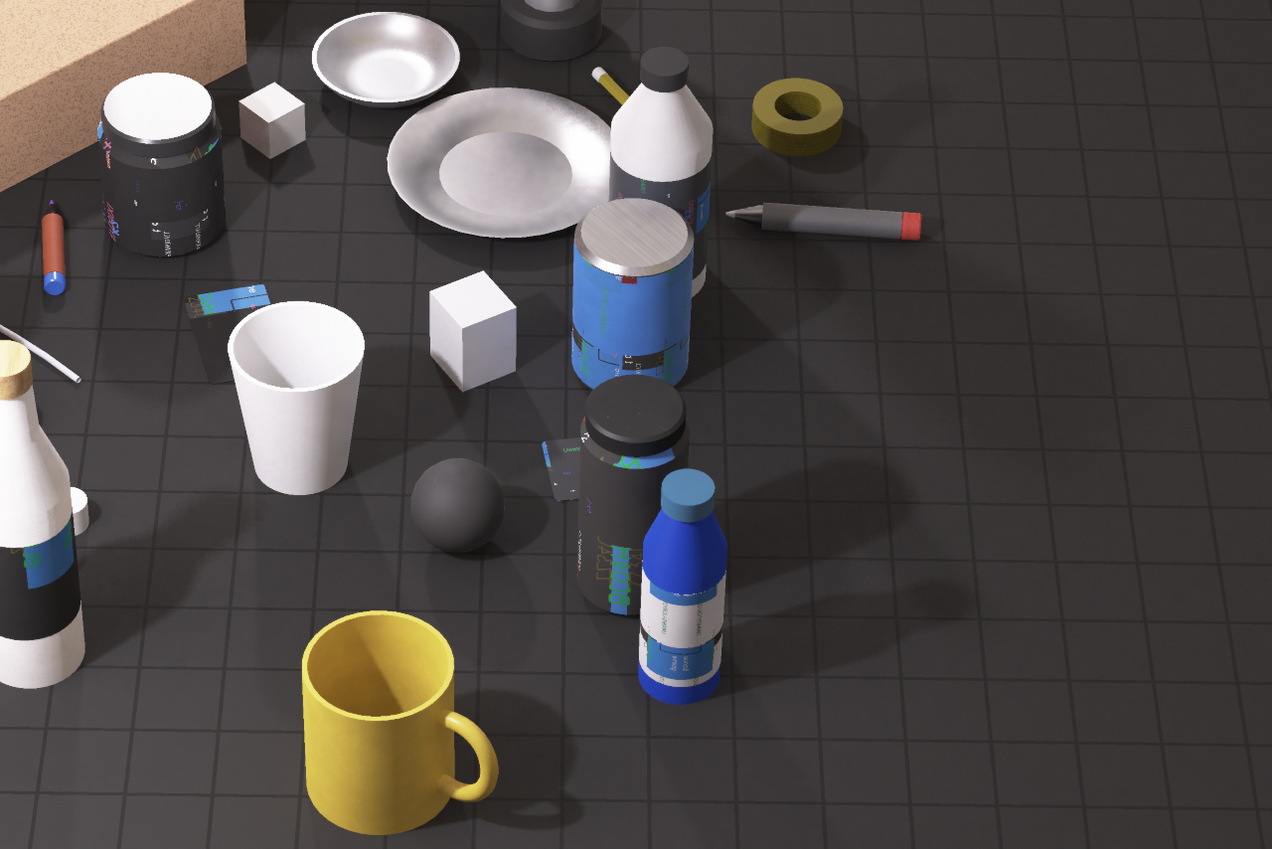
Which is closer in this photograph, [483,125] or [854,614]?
[854,614]

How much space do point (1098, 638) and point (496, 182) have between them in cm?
55.0

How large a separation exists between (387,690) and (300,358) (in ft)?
0.87

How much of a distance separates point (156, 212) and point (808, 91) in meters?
0.46

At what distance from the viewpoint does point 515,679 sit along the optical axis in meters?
2.41

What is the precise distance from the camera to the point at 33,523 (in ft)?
7.56

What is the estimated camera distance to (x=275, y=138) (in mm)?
2746

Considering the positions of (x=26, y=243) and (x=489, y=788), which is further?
(x=26, y=243)

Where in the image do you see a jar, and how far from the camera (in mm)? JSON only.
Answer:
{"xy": [161, 165], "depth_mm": 2618}

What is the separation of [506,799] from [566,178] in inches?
21.74

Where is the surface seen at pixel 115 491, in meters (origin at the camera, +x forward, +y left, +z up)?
(2.514, 0.318, -0.041)

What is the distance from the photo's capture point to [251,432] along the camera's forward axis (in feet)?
8.17

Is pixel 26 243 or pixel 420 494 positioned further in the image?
pixel 26 243

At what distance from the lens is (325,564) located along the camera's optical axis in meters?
2.47

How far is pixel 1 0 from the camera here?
2749 millimetres

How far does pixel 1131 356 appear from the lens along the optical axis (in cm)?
263.0

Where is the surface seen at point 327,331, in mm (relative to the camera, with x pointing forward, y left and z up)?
(2505, 188, 57)

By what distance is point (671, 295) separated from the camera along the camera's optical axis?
8.313 ft

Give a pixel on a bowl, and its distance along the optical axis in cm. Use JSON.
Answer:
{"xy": [386, 59], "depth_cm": 282.9}
